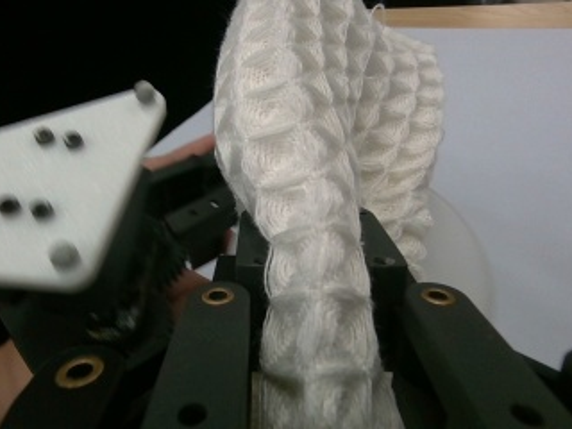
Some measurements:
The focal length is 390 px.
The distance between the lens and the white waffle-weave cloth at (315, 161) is 0.08 m.
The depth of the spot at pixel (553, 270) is 0.22 m.
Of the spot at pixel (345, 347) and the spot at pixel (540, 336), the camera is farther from the spot at pixel (540, 336).
